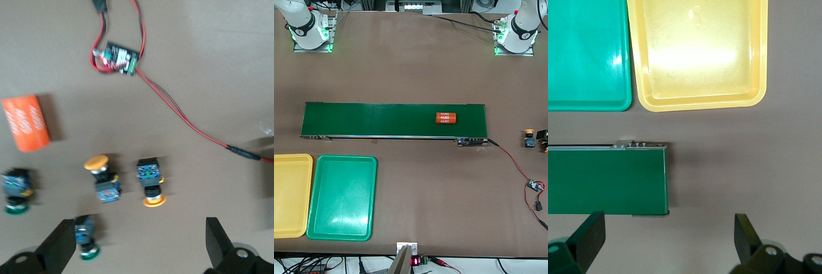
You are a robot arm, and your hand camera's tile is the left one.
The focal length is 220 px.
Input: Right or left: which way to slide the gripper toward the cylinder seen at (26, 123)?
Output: left
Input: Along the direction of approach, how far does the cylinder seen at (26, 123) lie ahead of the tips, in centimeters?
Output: 16.9 centimeters
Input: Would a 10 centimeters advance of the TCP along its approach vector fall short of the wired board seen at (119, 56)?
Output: yes
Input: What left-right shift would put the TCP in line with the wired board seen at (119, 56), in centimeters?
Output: left 4.3 centimeters
